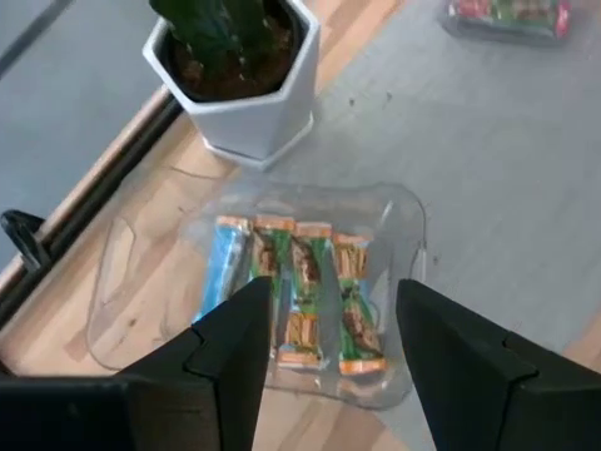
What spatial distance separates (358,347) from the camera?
0.400m

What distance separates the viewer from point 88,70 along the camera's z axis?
1623mm

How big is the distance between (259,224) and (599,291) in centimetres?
34.8

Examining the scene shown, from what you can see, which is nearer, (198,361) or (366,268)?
(198,361)

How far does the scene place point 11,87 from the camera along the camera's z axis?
5.346 ft

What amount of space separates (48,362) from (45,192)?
1.296 metres

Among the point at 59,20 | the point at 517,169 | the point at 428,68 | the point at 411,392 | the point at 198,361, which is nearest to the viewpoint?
the point at 198,361

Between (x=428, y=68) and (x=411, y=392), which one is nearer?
(x=411, y=392)

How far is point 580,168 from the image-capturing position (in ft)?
1.396

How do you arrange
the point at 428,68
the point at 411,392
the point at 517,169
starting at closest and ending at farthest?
the point at 411,392 → the point at 517,169 → the point at 428,68

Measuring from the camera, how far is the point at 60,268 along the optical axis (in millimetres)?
460

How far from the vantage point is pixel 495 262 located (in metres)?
0.410

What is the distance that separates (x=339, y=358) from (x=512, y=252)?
20.7cm

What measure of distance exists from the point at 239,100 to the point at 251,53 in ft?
0.132

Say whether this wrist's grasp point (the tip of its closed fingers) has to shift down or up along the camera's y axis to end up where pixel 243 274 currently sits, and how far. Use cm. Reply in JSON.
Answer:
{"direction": "down", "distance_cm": 3.2}

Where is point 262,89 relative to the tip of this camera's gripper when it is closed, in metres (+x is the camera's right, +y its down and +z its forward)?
(-0.044, -0.135, 0.235)

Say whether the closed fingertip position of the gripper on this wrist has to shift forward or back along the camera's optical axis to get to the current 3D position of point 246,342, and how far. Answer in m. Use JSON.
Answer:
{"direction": "back", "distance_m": 0.039}

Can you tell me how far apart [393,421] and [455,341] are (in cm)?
35.5

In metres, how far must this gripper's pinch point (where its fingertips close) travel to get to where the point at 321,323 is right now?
0.314

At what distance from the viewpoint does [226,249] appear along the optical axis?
419 mm

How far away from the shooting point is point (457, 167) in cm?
43.9

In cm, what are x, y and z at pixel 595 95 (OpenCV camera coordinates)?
(32.8, -14.4, 44.4)

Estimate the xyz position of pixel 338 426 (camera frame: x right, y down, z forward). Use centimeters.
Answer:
(3.7, 19.4, 38.8)

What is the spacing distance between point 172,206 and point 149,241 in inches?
1.83

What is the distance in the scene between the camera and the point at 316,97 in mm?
477

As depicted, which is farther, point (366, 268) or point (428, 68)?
point (428, 68)

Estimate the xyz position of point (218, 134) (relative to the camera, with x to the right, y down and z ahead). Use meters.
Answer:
(-0.079, -0.087, 0.392)
